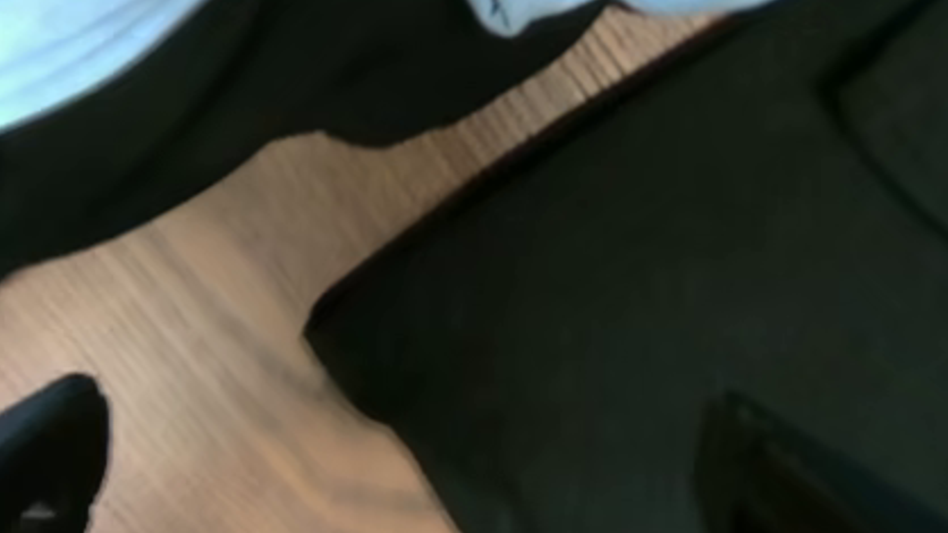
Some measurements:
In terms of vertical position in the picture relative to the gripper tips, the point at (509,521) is further down.
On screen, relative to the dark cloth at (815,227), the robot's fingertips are lower.
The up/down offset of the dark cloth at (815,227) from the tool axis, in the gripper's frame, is 1.0 inches down.
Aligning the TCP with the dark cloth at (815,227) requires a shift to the right.
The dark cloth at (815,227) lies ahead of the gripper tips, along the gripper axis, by 3.5 inches.
